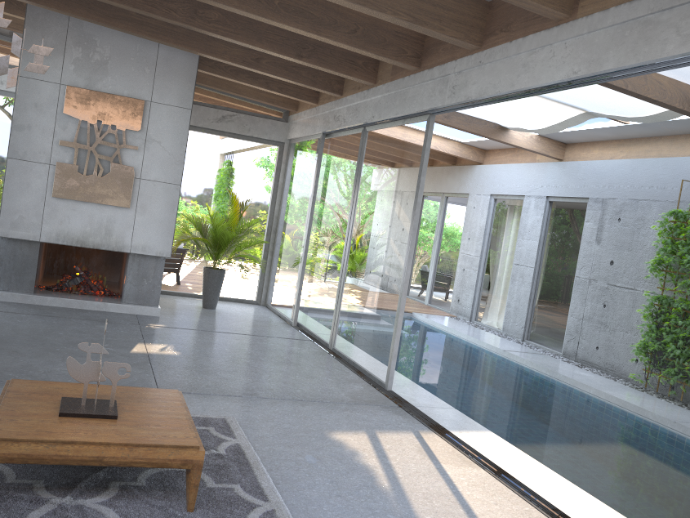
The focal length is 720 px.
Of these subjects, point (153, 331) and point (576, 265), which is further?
point (576, 265)

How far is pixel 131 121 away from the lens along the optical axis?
8.93 m

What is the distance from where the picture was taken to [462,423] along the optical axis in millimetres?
6336

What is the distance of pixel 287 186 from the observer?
37.8ft

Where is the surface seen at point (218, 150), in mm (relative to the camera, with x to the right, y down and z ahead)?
(-2006, -1715, 11466)

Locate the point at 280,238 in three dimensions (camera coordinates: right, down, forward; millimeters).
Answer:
(-1028, -332, 11536)

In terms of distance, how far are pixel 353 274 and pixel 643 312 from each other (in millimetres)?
4132

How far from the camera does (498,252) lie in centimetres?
1345

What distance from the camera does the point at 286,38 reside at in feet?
25.2

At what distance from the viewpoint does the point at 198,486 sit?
3.69 metres

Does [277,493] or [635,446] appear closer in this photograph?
[277,493]

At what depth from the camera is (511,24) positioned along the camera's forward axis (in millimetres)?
5456

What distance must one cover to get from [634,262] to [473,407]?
4087mm

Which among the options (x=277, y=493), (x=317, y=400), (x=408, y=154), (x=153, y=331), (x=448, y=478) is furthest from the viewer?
(x=153, y=331)

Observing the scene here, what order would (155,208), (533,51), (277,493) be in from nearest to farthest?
(277,493), (533,51), (155,208)

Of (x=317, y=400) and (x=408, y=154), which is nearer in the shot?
(x=317, y=400)

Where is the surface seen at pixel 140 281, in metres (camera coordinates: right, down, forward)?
(-2.63, 0.29, 9.33)

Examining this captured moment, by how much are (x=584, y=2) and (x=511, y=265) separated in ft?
28.4

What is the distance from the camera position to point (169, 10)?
7276mm

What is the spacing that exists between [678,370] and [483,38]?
5.41m

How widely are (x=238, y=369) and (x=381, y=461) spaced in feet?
8.04

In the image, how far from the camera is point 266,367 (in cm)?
735

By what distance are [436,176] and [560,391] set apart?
26.7ft
